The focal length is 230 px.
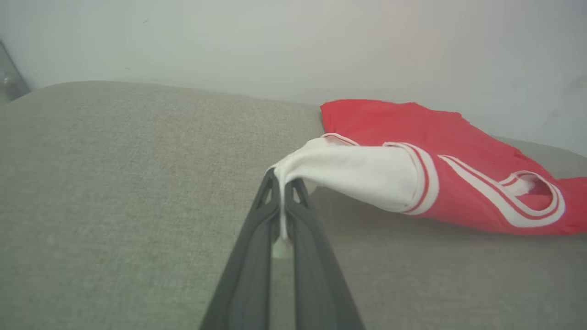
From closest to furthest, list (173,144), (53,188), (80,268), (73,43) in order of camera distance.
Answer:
(80,268) → (53,188) → (173,144) → (73,43)

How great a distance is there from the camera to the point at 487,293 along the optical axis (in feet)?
0.54

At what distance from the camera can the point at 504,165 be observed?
0.30 m

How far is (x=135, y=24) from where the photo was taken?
44.1cm

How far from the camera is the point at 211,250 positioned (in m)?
0.16

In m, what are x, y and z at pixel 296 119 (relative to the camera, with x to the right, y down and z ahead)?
(0.006, -0.052, 0.314)

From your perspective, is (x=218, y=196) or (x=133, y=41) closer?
(x=218, y=196)

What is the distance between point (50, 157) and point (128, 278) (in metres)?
0.15

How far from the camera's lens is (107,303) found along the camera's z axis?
12.4cm

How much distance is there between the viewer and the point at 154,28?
0.45 m

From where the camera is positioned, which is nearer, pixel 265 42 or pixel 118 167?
pixel 118 167

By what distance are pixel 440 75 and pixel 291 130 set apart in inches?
17.60

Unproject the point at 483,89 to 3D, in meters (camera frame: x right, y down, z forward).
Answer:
(0.476, -0.169, 0.545)

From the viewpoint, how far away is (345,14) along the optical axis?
1.435 ft

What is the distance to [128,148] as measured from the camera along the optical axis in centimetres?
21.8

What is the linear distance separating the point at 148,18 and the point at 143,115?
11.78 inches

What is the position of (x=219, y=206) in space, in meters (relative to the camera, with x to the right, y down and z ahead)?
(-0.059, 0.040, 0.183)

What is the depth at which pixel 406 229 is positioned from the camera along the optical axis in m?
0.20

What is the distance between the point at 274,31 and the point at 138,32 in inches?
11.01

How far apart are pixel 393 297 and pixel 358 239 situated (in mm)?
45

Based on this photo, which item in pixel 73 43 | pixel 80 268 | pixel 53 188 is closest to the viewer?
pixel 80 268

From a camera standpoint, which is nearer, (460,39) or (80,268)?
(80,268)

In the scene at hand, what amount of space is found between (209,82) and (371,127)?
1.270 feet
